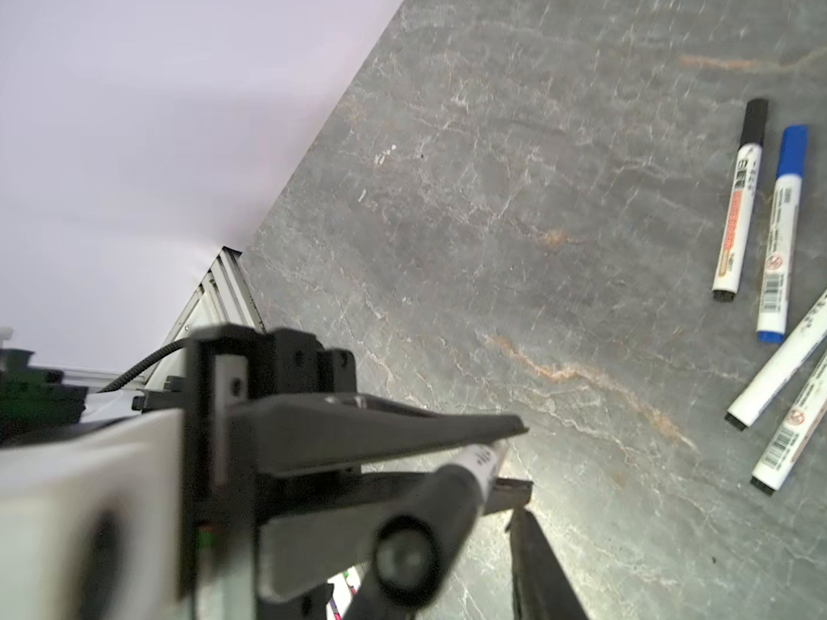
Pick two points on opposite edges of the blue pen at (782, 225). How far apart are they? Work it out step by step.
True span: about 13.8 cm
Edge pixels: (769, 342), (794, 126)
Span in pixels = sqrt((794 - 769)^2 + (342 - 126)^2) = 217 px
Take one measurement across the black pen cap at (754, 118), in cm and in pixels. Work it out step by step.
True span: about 3.2 cm
Edge pixels: (751, 143), (757, 99)
Span in pixels = sqrt((757 - 751)^2 + (143 - 99)^2) = 44 px
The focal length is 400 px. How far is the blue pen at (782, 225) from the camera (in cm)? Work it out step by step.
Depth = focal length * true span / span in pixels = 400 * 13.8 / 217 = 25.4 cm
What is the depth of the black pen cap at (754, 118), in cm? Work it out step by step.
Depth = focal length * true span / span in pixels = 400 * 3.2 / 44 = 29.1 cm
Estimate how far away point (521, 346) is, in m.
0.35
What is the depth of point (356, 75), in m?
0.57
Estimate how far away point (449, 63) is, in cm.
47.4
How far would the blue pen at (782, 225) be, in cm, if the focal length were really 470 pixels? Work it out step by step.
Depth = focal length * true span / span in pixels = 470 * 13.8 / 217 = 29.9 cm
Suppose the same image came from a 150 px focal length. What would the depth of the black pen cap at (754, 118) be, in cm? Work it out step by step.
Depth = focal length * true span / span in pixels = 150 * 3.2 / 44 = 10.9 cm
